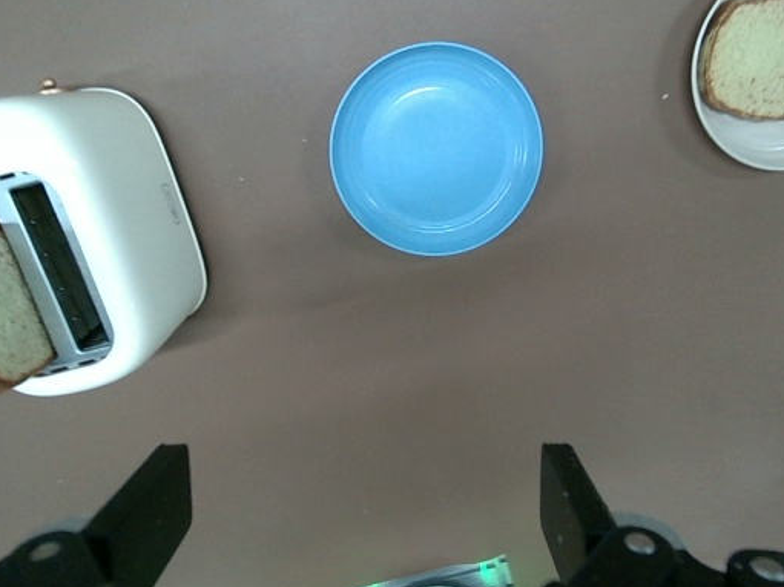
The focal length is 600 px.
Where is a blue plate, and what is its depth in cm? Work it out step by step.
Location: (436, 141)
Edges: (330, 149), (542, 149)
Size in pixels = 542 − 330 = 212 px
Physical size ≈ 19.8 cm
Depth = focal length × physical size ÷ size in pixels = 600 × 19.8 ÷ 212 = 56.0 cm
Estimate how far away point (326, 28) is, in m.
0.545
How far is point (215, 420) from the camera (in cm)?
64.3
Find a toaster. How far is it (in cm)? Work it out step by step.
Location: (68, 167)
Edges: (8, 98), (111, 380)
Size in pixels = √((111 − 8)² + (380 − 98)²) = 300 px
Physical size ≈ 21.5 cm
Depth = focal length × physical size ÷ size in pixels = 600 × 21.5 ÷ 300 = 43.0 cm
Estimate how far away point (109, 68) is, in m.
0.547
